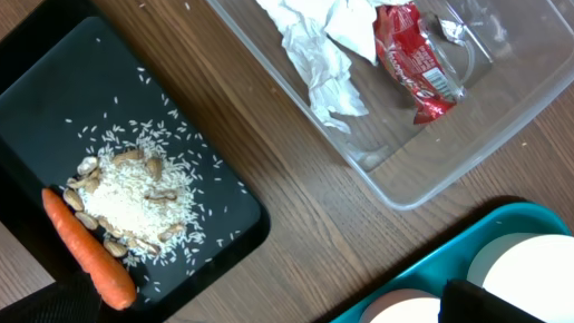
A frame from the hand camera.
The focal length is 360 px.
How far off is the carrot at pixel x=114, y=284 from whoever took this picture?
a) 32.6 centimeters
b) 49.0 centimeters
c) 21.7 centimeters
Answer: a
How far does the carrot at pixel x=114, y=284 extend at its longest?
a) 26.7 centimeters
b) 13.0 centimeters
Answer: b
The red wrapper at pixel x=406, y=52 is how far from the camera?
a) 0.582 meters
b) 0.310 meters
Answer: b
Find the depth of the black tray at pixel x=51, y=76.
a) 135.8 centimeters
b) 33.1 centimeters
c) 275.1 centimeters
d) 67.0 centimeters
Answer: b
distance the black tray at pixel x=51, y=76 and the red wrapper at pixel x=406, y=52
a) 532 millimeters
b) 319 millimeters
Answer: b
